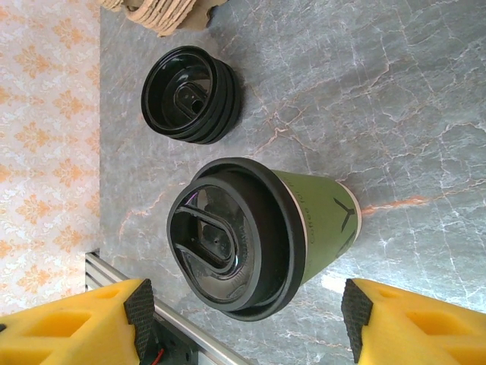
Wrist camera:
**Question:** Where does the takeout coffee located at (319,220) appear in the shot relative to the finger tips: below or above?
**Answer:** above

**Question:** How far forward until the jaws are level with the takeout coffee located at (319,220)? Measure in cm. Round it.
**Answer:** 6 cm

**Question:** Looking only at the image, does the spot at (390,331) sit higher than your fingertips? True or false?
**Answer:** false

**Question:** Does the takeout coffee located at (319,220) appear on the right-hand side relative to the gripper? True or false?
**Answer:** true

